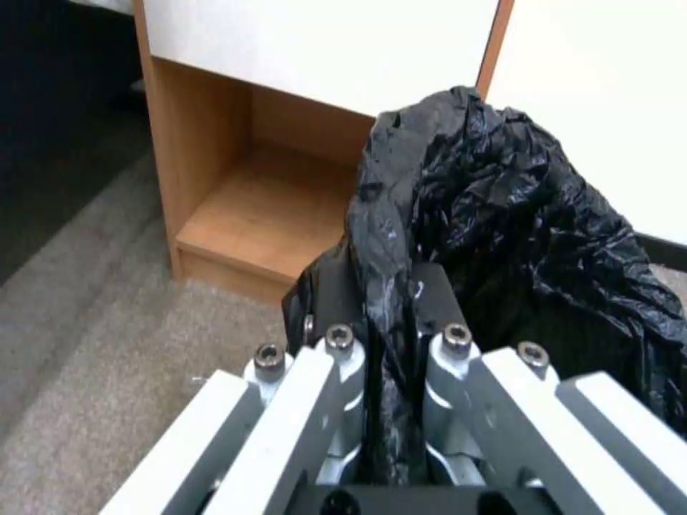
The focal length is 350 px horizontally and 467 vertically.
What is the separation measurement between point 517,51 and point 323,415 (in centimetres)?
37.2

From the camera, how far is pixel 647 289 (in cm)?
13.7

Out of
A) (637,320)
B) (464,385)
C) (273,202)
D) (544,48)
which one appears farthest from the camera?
(273,202)

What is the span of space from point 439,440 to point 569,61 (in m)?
0.375

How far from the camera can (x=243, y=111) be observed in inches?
26.82

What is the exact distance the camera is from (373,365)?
3.84 inches

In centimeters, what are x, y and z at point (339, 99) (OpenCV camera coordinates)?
(-0.3, -12.8, 38.0)

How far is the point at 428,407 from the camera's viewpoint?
3.65 inches

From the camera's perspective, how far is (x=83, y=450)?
0.401 metres

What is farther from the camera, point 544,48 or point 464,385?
point 544,48

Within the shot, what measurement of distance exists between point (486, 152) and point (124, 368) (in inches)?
19.67

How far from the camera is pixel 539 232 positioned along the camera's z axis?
0.510 ft

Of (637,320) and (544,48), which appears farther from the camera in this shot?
(544,48)

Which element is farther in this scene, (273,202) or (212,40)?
(273,202)

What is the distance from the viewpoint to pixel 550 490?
0.200 ft

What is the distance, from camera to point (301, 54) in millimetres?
362

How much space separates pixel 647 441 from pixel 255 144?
742 millimetres

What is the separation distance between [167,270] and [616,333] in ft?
1.962

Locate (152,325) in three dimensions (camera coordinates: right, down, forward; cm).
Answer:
(-27.9, 7.6, 51.4)

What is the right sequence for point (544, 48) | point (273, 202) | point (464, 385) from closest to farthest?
point (464, 385) < point (544, 48) < point (273, 202)

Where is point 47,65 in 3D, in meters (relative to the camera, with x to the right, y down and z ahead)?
(-0.338, -0.165, 0.399)

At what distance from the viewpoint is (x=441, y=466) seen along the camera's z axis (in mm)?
95

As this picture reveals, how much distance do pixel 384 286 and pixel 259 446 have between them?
0.049m
